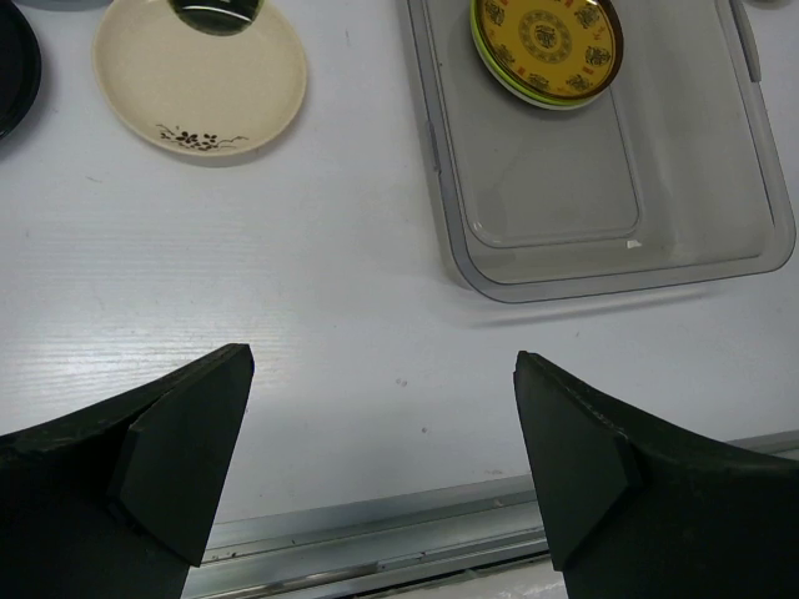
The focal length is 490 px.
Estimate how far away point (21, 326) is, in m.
0.317
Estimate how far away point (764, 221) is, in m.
0.402
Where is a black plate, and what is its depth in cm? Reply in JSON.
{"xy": [20, 56], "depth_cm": 33.3}
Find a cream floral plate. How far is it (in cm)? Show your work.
Location: (201, 94)
Edges: (97, 75), (306, 82)
Apparent size = √((306 - 97)² + (82 - 75)²) = 209 px
True size ≈ 14.8 cm
Depth = focal length × true size / apparent size = 490 × 14.8 / 209 = 34.7 cm
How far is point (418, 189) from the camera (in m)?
0.408
